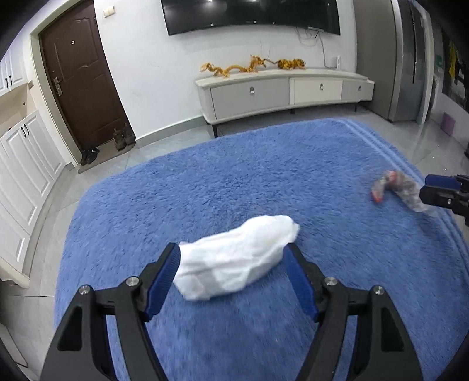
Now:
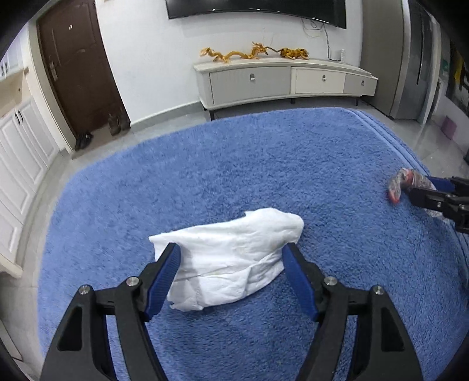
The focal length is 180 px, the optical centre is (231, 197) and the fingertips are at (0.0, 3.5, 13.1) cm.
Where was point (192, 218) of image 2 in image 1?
[201, 223]
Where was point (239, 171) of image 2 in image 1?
[239, 183]
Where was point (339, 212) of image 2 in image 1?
[325, 213]
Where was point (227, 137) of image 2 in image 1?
[229, 153]
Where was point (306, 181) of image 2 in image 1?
[296, 188]
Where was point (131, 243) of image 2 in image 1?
[149, 245]
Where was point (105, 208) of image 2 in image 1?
[123, 217]
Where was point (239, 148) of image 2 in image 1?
[239, 162]
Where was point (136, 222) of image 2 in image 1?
[153, 228]
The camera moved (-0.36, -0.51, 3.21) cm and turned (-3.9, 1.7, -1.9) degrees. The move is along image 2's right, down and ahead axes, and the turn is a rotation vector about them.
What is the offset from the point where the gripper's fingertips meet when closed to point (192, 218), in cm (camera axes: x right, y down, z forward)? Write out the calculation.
Same point in image 1: (201, 223)
Lens distortion: small
Corrected for the turn = (201, 223) rotated by (3.9, -1.7, 1.9) degrees = (195, 210)
Disparity in y = 210 - 218 = -8 px, too small to triangulate
Estimated depth ~ 14.9 cm
Right of the camera = (x - centre x) * depth / focal length = (192 - 231) * 14.9 / 180 = -3.2 cm
Down from the camera = (y - centre y) * depth / focal length = (218 - 197) * 14.9 / 180 = 1.7 cm
From the fingertips = (right, down, depth) - fingertips = (-3.2, 1.7, 14.9) - (0.0, 3.5, 13.1) = (-3.2, -1.8, 1.8) cm
Would the fingertips close on that exact spot? no
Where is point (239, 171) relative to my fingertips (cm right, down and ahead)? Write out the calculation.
Same point in image 1: (239, 183)
Lens distortion: small
Corrected for the turn = (239, 183) rotated by (3.9, -1.7, 1.9) degrees = (234, 171)
Disparity in x = 234 - 239 = -5 px, too small to triangulate
Estimated depth ~ 17.6 cm
Right of the camera = (x - centre x) * depth / focal length = (239 - 231) * 17.6 / 180 = 0.8 cm
Down from the camera = (y - centre y) * depth / focal length = (171 - 197) * 17.6 / 180 = -2.5 cm
From the fingertips = (right, down, depth) - fingertips = (0.8, -2.5, 17.6) - (0.0, 3.5, 13.1) = (0.8, -6.0, 4.5) cm
Would the fingertips close on that exact spot? no
